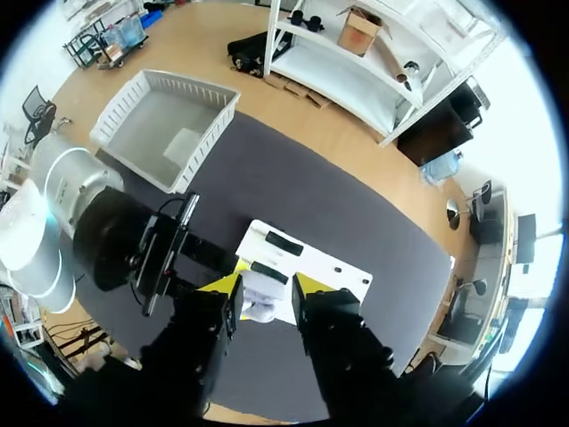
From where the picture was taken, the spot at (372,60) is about 785 mm away.
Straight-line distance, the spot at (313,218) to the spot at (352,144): 1182 mm.
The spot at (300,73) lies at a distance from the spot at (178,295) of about 1571 mm.
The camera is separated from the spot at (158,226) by 136 mm.
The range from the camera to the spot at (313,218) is 380 mm.
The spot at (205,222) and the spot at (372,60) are 1277 mm apart.
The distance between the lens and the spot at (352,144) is 1321 mm.
